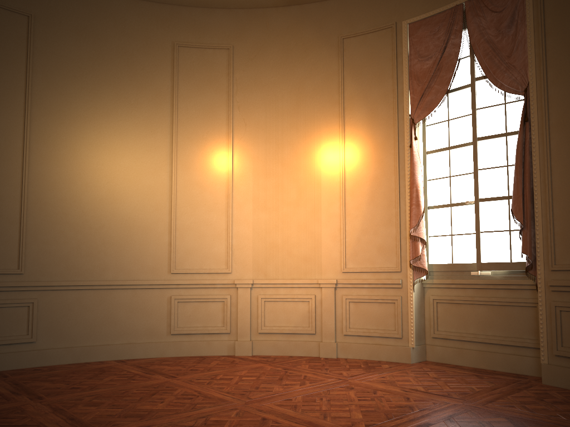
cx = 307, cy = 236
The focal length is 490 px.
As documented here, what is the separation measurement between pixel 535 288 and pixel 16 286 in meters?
5.11

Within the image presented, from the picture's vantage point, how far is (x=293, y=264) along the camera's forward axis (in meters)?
5.85

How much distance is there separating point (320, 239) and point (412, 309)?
133 centimetres

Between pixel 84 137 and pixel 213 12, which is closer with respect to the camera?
pixel 84 137

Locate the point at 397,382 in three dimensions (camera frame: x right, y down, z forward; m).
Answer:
(0.79, 1.28, 4.32)

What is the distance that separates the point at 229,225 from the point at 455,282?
2673 millimetres

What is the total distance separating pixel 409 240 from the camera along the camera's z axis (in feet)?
17.1

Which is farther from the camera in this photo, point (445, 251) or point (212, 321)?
point (212, 321)

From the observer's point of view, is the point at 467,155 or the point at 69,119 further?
the point at 69,119

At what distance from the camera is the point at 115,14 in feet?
19.1

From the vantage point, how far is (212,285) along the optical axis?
586 cm

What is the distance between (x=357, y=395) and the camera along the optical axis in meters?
3.86

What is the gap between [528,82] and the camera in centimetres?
449

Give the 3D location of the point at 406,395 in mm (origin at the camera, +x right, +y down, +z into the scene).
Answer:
(770, 1242, 3845)

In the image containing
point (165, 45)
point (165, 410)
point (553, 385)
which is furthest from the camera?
point (165, 45)

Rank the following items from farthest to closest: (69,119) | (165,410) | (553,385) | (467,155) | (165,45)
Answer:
(165,45) > (69,119) > (467,155) > (553,385) > (165,410)

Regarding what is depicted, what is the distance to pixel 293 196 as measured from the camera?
591 cm

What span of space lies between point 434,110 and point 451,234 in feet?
4.64

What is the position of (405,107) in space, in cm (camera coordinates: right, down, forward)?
(108, -143, 544)

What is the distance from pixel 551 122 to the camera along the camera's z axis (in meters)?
4.26

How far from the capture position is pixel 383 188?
5531 mm

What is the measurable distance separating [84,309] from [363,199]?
10.9 ft

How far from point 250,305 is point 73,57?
3462 millimetres
